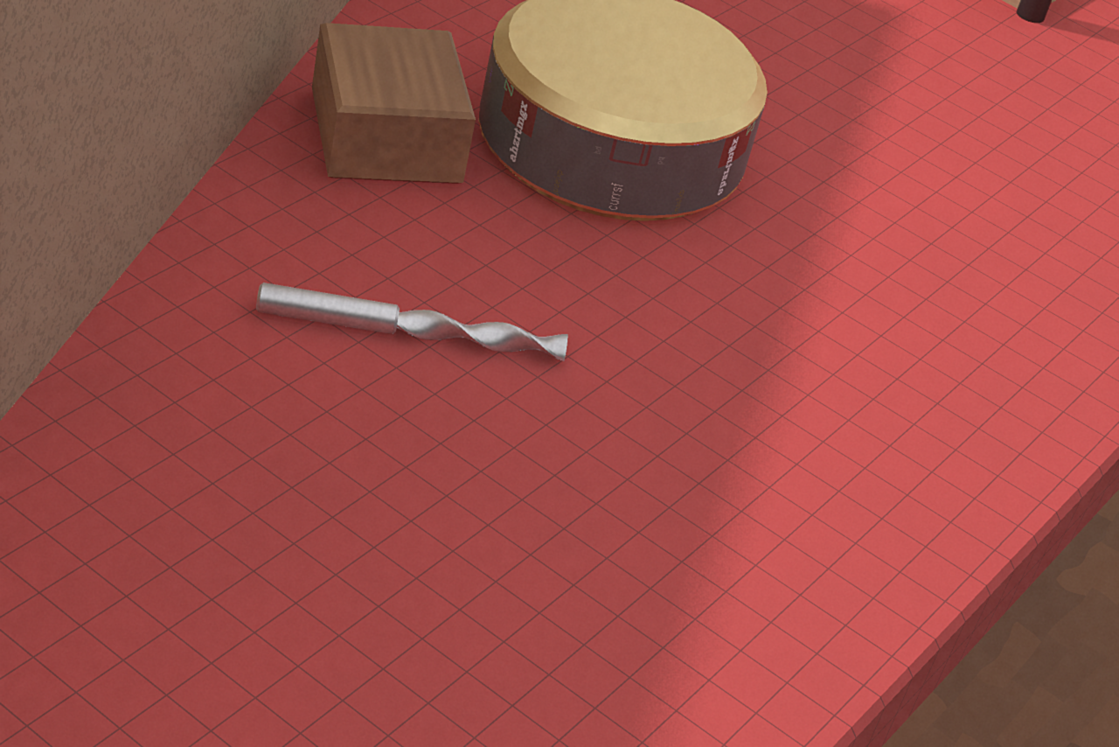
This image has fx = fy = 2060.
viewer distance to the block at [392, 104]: 23.3 inches
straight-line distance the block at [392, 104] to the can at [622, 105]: 2.6 inches
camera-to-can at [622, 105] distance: 23.5 inches
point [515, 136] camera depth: 24.0 inches
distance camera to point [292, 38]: 24.9 inches
